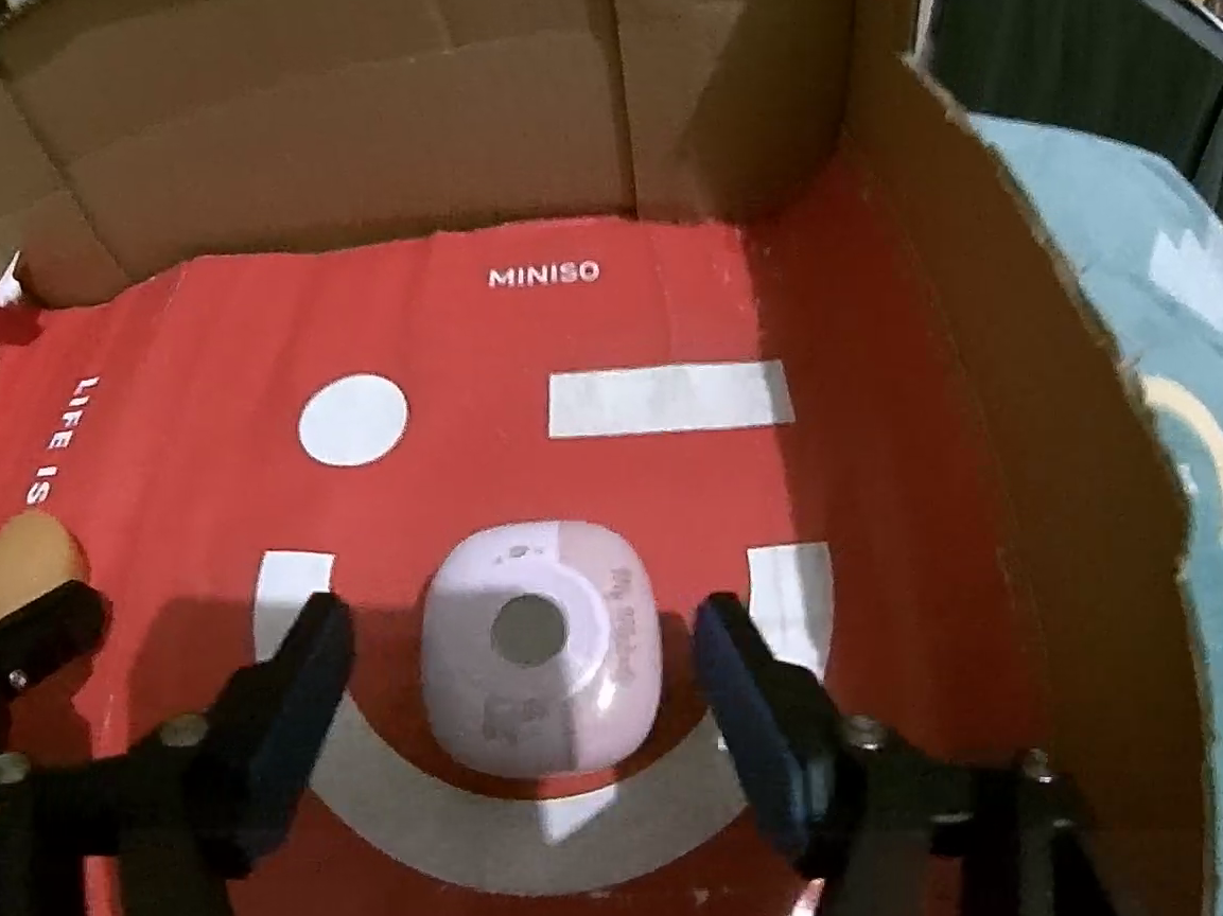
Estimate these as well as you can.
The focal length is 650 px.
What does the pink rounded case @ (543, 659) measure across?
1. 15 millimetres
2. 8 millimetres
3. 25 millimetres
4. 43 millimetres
4. 43 millimetres
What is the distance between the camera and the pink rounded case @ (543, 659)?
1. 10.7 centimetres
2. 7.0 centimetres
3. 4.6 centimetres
1. 10.7 centimetres
